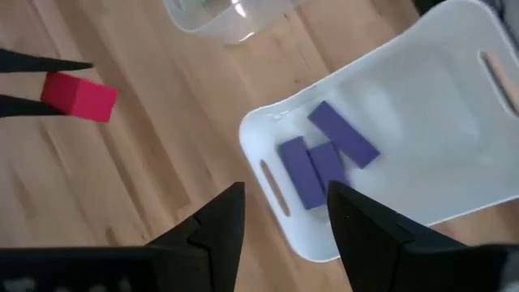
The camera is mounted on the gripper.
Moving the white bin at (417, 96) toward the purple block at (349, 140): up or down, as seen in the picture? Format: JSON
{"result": "down"}
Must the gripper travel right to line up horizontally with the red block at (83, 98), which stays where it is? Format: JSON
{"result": false}
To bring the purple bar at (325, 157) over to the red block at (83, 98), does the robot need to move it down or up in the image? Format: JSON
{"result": "up"}
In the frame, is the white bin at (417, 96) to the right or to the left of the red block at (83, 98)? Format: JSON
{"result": "right"}
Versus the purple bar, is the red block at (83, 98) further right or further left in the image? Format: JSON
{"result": "left"}
